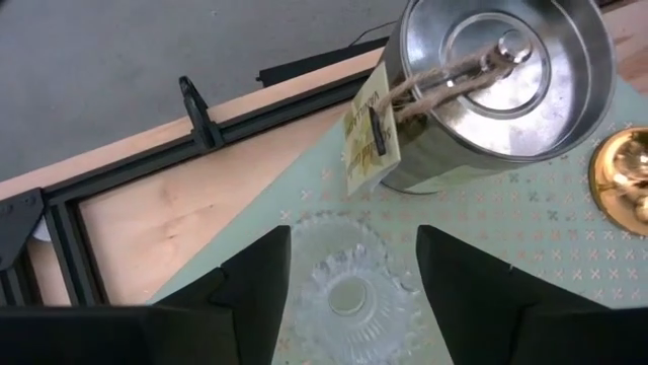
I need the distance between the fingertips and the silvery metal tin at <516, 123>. 6.6 centimeters
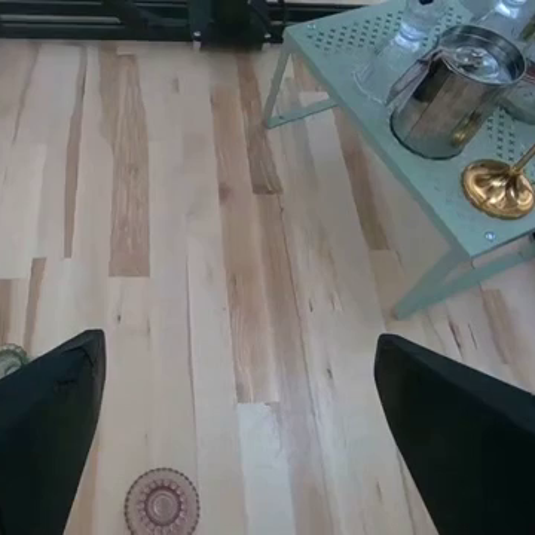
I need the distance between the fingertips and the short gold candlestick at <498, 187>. 42.9 centimeters
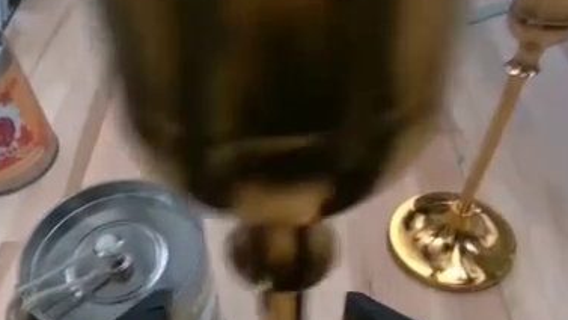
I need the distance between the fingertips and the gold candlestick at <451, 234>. 20.1 centimeters
